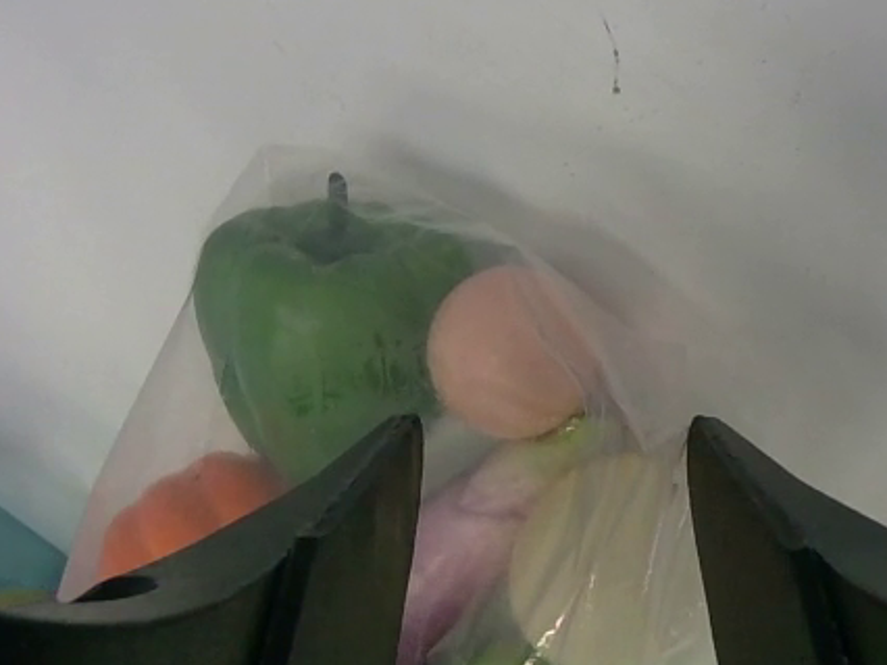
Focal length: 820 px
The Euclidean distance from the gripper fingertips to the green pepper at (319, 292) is 102 mm.
